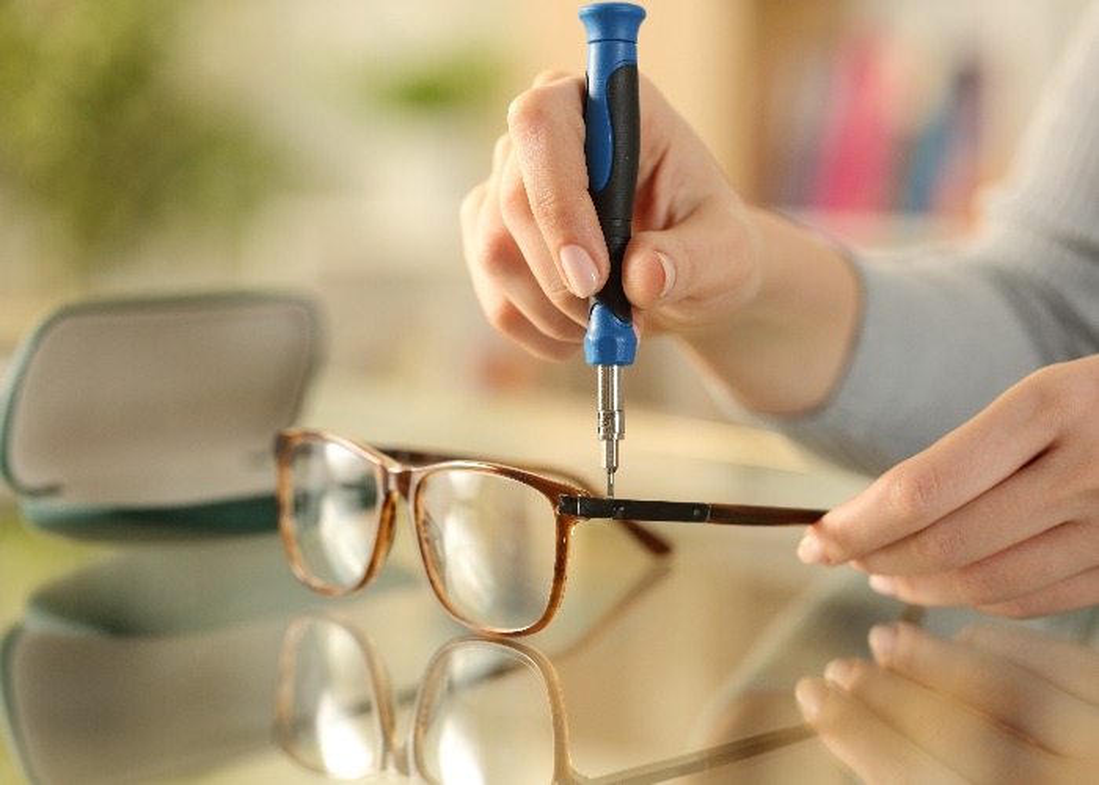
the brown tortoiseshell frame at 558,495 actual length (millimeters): 135
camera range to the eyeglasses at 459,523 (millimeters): 523
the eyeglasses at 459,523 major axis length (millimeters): 145
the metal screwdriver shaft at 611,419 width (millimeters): 6
